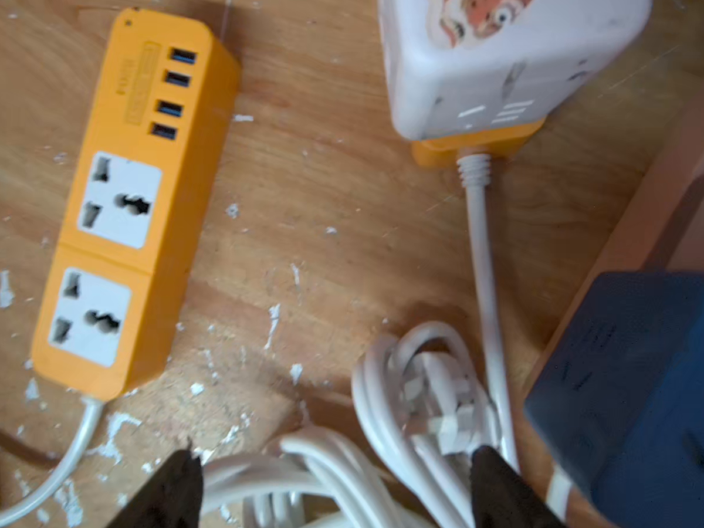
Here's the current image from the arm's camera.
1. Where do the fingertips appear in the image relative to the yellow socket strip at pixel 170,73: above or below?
In the image, the fingertips are below the yellow socket strip at pixel 170,73.
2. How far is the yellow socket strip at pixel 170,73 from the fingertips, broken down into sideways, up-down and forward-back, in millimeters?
Head 73 mm left, 74 mm up and 123 mm forward.
